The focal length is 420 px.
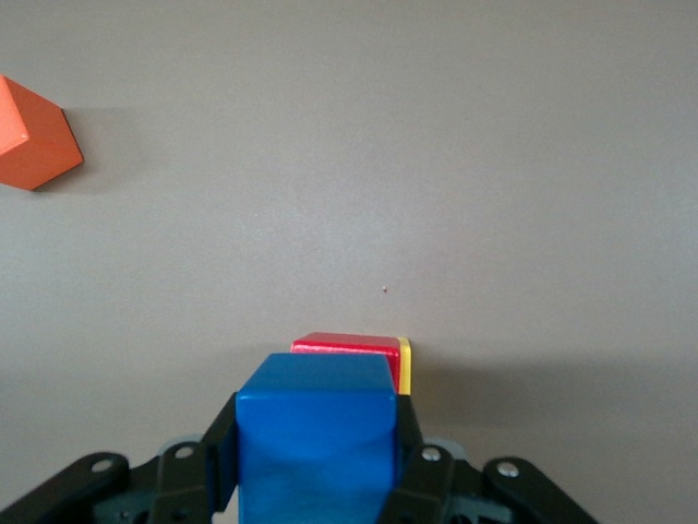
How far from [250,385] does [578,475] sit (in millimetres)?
232

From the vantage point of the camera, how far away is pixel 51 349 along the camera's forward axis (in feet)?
1.04

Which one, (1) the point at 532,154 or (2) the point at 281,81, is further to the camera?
(2) the point at 281,81

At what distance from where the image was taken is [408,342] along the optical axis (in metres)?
0.27

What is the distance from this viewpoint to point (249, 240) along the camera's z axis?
0.992ft

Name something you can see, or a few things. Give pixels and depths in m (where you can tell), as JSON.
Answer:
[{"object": "blue block", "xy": [317, 438], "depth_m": 0.136}, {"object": "red block", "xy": [347, 347]}]

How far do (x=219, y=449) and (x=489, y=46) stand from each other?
298 mm

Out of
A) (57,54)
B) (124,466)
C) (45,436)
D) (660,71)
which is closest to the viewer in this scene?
(124,466)

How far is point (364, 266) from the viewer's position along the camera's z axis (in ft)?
0.95

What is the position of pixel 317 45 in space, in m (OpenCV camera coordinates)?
(-0.025, -0.160, 0.307)

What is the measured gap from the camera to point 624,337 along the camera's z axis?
0.27 meters

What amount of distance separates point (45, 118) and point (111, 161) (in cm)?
4.8

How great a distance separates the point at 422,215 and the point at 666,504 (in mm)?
232

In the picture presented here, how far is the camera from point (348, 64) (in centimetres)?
30.3

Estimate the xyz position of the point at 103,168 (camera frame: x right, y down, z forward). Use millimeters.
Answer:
(-191, -73, 322)

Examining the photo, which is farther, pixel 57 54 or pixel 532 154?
pixel 57 54

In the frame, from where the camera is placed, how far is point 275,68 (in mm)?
310

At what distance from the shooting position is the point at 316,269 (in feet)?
0.97
